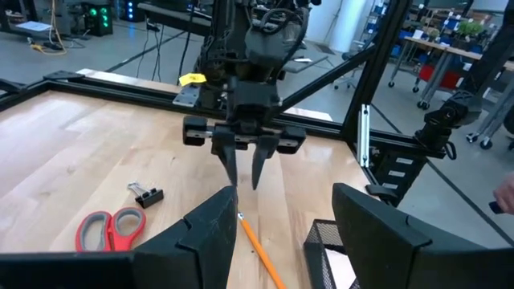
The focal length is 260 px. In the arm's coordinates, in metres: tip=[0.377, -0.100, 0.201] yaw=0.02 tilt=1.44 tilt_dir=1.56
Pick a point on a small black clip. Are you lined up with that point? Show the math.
Small black clip: at (148, 193)
Spot straight below the gripper: below the image
Gap right in the image ≈ -0.127 m
Gap up in the image ≈ 0.202 m
Image right, in the arm's axes = (cos(yaw), sin(yaw)) = (cos(0.02), sin(0.02)) = (1.000, 0.020)
Image up, in the arm's axes = (-sin(yaw), cos(yaw)) = (-0.020, 1.000)
Move = gap right * image right + gap up * image up = -0.127 * (1.000, 0.020) + 0.202 * (-0.020, 1.000) = (-0.131, 0.199) m
Target = tip + move = (0.377, -0.100) + (-0.131, 0.199) = (0.246, 0.099) m
Length of the move = sqrt((-0.131)^2 + 0.199^2) = 0.238 m
Lined up (within 0.02 m)? 0.238 >= 0.02, so no
